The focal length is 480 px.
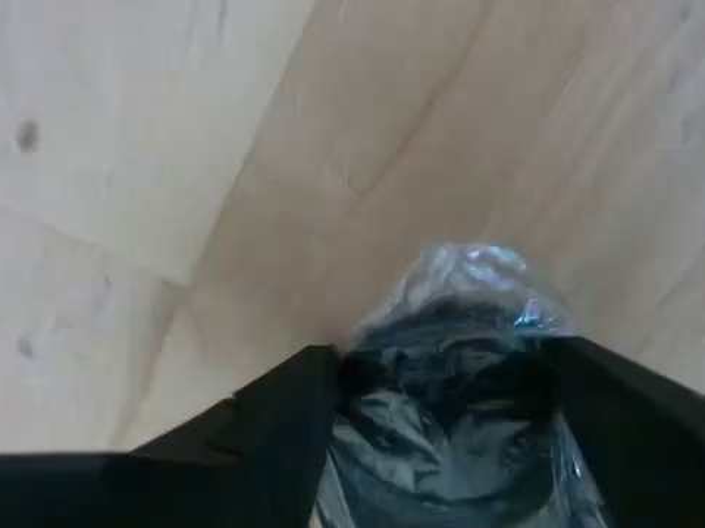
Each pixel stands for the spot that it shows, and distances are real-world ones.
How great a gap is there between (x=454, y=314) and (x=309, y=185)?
0.120 feet

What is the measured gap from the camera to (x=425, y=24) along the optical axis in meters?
0.073

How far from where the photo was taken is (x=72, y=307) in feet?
0.316

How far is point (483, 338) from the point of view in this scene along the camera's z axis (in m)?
0.092

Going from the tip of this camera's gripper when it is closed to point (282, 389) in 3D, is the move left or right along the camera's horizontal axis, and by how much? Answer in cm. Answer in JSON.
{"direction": "left", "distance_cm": 3.3}

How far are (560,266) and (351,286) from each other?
0.129 feet

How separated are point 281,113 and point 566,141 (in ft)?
0.158

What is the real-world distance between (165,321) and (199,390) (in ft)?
0.055

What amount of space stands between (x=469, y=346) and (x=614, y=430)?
30mm

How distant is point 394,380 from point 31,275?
0.072 m

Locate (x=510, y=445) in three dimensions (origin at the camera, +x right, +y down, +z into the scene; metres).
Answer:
(0.034, 0.039, 0.099)

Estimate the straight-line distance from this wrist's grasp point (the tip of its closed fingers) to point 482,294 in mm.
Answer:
24

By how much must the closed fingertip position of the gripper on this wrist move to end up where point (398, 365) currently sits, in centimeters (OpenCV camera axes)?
(-1.2, 0.0, -1.2)

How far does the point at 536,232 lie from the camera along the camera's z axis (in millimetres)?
82

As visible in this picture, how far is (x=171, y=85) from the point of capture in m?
0.080

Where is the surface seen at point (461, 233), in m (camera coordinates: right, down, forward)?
(0.019, -0.005, 0.083)

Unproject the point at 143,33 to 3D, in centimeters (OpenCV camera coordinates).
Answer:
(-3.2, -3.6, 7.7)

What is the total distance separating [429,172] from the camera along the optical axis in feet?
0.266

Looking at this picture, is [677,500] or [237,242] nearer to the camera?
[677,500]

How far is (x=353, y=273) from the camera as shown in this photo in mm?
88

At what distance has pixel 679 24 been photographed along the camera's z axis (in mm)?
70

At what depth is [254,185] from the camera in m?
0.085

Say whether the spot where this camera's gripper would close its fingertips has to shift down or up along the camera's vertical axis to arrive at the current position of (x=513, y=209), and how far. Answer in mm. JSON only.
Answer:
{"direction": "up", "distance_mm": 30}
